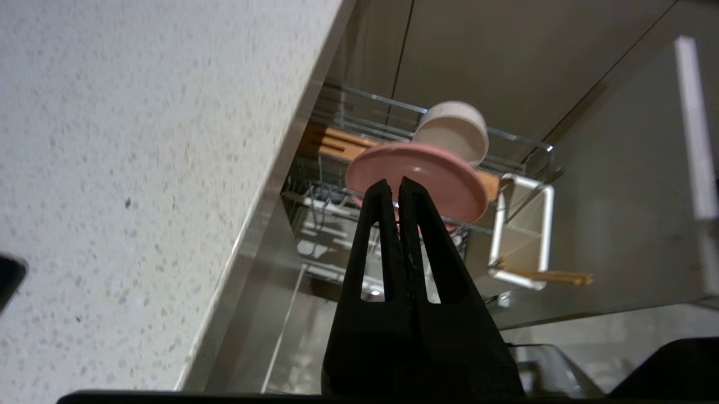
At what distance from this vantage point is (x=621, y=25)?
46.5cm

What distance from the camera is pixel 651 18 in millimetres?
448

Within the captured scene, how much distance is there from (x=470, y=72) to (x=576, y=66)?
0.153 metres

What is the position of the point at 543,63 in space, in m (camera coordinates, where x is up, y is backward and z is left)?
(0.215, -0.544, -0.275)

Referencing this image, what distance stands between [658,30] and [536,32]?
0.141 meters

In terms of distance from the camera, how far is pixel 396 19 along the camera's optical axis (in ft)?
1.803

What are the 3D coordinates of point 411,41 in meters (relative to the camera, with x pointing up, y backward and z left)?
(0.263, -0.579, -0.082)

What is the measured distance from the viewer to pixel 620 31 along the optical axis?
47.2 cm

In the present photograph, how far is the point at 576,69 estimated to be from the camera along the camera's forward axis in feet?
1.761

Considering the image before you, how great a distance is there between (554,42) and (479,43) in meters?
0.102

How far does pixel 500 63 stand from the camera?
56.6 cm

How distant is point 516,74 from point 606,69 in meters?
0.122

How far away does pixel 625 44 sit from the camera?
483 mm

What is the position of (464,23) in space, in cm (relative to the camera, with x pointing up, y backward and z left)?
(26.5, -52.5, -15.2)

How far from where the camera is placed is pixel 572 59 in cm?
52.5

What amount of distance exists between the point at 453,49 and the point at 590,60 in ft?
0.642

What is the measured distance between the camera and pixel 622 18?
18.05 inches
